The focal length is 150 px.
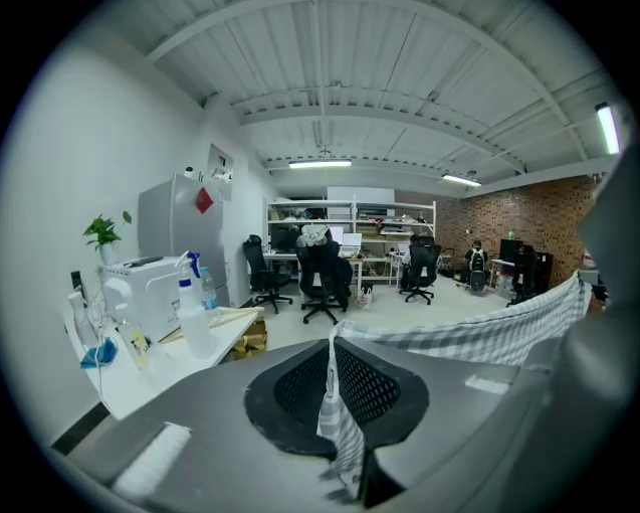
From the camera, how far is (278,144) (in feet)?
8.07

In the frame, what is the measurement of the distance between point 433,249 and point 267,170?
3.75 metres

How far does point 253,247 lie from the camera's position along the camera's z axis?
2.15 m

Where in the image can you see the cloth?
(481,336)

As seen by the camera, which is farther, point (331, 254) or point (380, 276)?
point (380, 276)

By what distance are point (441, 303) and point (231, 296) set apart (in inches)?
128.88

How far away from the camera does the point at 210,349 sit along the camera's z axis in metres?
0.33

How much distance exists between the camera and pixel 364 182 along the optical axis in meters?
3.43

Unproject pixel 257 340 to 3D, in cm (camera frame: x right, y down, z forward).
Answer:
(-53.9, 72.0, 114.5)

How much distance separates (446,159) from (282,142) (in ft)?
11.05

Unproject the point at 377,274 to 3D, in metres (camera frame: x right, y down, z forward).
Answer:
(1.309, 0.401, 3.299)

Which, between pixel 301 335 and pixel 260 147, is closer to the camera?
pixel 301 335

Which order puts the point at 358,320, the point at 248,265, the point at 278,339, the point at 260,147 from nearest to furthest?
1. the point at 278,339
2. the point at 358,320
3. the point at 248,265
4. the point at 260,147

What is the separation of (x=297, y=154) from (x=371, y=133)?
1562mm

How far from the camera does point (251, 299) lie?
2.25 metres

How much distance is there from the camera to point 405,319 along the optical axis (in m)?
1.77

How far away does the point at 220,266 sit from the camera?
3.791 feet

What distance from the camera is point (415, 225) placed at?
3059 millimetres
